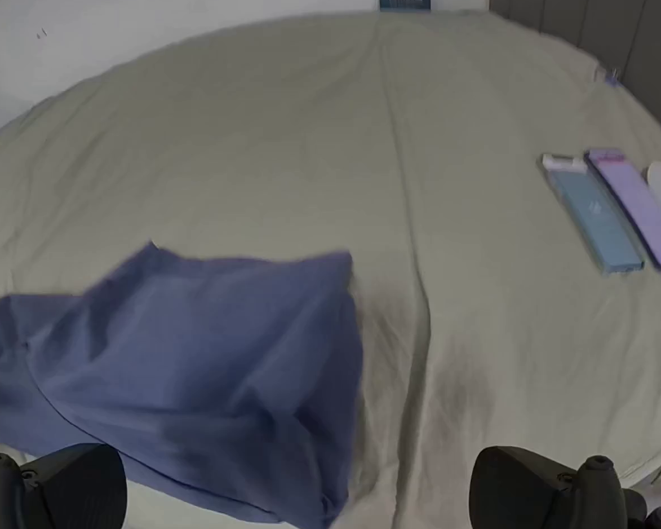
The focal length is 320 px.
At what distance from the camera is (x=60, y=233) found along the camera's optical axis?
0.294 metres

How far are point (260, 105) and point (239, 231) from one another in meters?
0.226

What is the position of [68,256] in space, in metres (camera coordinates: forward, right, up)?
(0.272, -0.285, 0.017)

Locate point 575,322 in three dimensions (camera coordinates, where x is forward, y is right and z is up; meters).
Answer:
(0.205, 0.195, -0.039)

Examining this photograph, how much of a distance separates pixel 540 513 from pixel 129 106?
2.280 ft

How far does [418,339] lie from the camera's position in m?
0.206

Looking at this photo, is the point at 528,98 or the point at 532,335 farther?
the point at 528,98

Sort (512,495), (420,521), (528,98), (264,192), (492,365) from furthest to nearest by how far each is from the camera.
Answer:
(528,98), (264,192), (492,365), (420,521), (512,495)

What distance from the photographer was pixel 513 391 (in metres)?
0.181

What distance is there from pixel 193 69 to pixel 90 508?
70.3 centimetres

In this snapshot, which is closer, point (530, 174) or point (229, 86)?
point (530, 174)

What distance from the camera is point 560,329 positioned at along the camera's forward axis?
0.665 feet

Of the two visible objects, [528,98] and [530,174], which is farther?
[528,98]

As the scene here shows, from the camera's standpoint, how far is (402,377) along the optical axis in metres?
0.192

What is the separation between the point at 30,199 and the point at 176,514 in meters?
0.512

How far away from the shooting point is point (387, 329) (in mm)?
212

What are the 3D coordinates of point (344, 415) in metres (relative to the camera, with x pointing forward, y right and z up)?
(0.172, 0.009, -0.087)

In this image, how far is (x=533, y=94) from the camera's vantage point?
0.394 meters

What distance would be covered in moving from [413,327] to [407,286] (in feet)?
0.105

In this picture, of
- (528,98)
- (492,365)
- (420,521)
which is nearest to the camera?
(420,521)

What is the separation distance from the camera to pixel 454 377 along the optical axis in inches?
7.45

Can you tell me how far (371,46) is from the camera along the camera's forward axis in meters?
0.504

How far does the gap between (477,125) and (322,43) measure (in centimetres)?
37.4
